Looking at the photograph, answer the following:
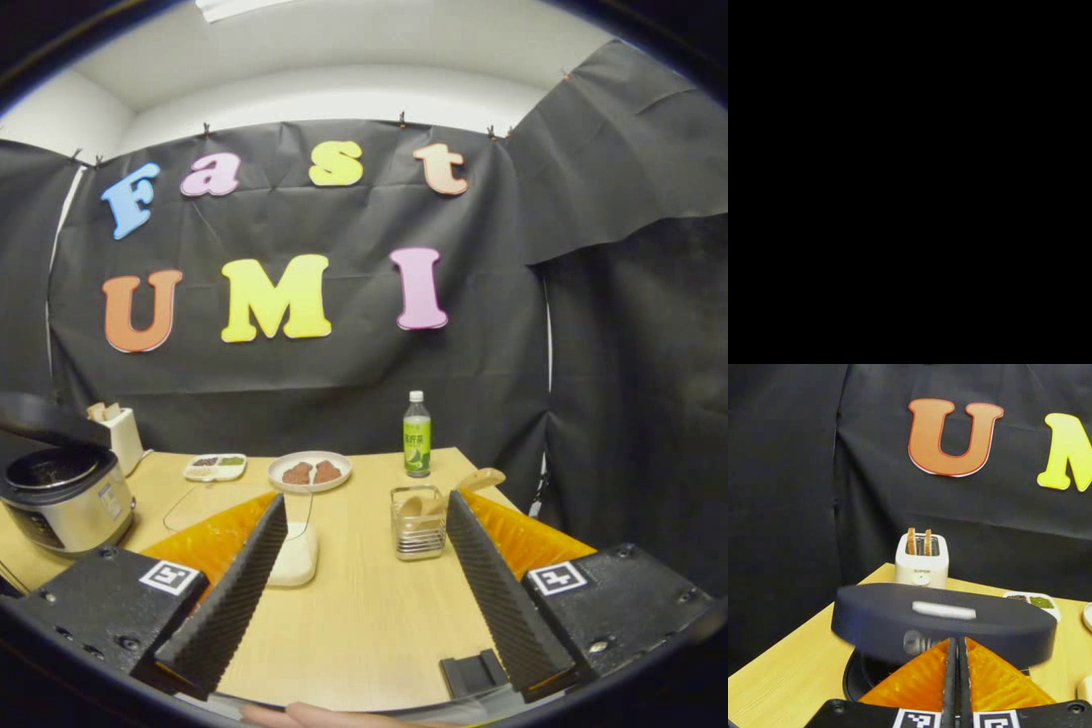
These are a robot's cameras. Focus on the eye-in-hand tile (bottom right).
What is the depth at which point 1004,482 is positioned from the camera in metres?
0.74

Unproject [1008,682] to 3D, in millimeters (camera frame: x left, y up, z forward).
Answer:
(-38, -68, 91)

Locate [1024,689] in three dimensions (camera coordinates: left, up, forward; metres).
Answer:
(-0.042, -0.068, 0.083)

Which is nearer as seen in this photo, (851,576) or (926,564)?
(926,564)

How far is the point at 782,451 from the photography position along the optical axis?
718 millimetres

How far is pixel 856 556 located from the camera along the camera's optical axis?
1017mm

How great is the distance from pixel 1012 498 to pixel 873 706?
788 millimetres

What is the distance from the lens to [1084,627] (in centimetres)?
51.7

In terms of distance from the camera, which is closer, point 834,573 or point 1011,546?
point 1011,546

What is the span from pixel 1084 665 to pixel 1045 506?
0.56m

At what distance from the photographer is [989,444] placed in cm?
72.1

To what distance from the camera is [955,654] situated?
12.6 cm

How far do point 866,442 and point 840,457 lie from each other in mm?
118

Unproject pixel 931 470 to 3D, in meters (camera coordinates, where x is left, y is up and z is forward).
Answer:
(-0.062, 0.275, 0.796)

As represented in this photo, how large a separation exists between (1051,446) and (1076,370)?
346 mm

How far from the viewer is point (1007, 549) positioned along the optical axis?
2.611ft

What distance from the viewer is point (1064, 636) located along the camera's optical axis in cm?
49.8

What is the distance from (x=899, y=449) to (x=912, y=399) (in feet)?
0.70

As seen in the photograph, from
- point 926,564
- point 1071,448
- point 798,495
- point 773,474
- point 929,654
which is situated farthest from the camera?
point 798,495

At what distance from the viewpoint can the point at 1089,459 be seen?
0.62 m

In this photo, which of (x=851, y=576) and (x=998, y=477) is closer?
(x=998, y=477)

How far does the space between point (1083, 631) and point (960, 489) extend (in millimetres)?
598

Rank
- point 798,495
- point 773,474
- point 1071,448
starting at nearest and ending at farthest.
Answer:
point 1071,448, point 773,474, point 798,495
